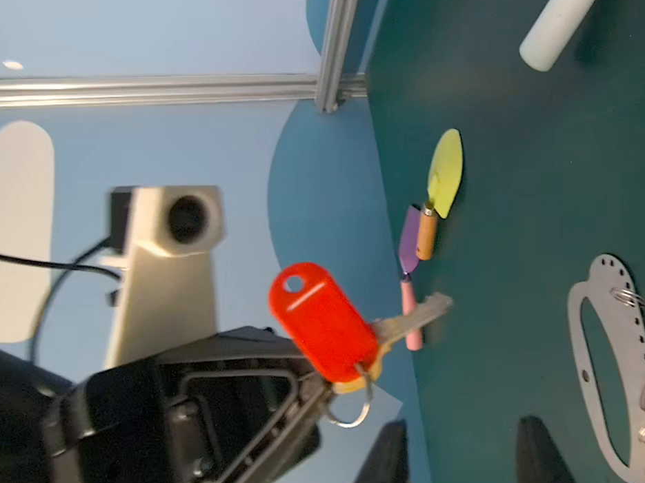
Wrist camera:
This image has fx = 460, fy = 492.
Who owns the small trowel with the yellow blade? The photo can't tell me that.
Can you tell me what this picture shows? A robot gripper is holding a key with a red tag above a dark green surface where small toy-like garden tools and other items lie, with a pale blue wall behind.
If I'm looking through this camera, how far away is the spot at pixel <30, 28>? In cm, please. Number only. 75.1
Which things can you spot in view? I can see a key with a tag, two small trowels, a white cylinder, a grey metal piece with holes, and some robot hardware.
